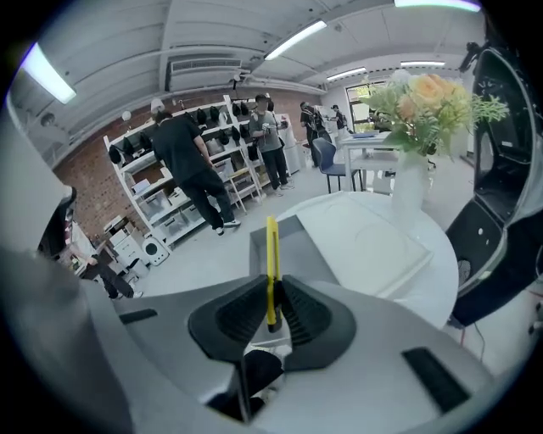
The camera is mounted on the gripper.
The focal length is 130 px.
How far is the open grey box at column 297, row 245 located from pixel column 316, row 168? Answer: 3.23 m
